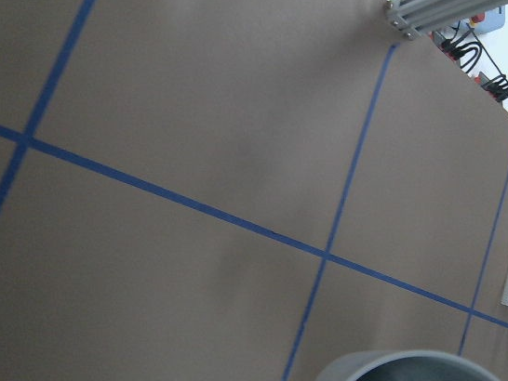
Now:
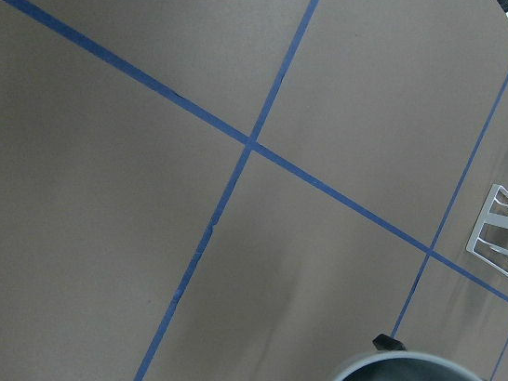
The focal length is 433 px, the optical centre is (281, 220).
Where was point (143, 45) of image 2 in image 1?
[250, 203]
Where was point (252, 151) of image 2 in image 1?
[327, 261]
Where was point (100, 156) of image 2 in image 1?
[227, 288]
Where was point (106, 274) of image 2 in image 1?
[235, 375]
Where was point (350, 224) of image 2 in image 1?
[404, 301]
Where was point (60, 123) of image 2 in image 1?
[201, 270]
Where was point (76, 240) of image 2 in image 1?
[215, 352]
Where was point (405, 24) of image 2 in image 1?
[427, 138]
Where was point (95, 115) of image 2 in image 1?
[222, 260]
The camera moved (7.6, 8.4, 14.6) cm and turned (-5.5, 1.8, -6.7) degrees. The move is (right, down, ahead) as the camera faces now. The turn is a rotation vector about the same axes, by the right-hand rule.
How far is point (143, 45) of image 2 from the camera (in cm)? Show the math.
In image 1: (250, 203)
Lens distortion: small
Corrected for the turn = (250, 203) rotated by (5.5, -1.8, 6.7) degrees = (241, 157)
Disparity in y = 157 - 45 = 112 px
Pixels from centre = 157 - 220 = -63 px
Depth = (focal length * move down - pixels from centre * move ahead) / disparity = (433 * 8.4 - (-63) * 14.6) / 112 = (3637.2 - (-919.8)) / 112 = 4557 / 112 = 40.7 cm
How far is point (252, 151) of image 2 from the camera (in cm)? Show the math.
In image 1: (327, 261)
Lens distortion: small
Corrected for the turn = (327, 261) rotated by (5.5, -1.8, 6.7) degrees = (310, 224)
Disparity in y = 224 - 151 = 73 px
Pixels from centre = 224 - 220 = 4 px
Depth = (focal length * move down - pixels from centre * move ahead) / disparity = (433 * 8.4 - 4 * 14.6) / 73 = (3637.2 - 58.4) / 73 = 3578.8 / 73 = 49.0 cm
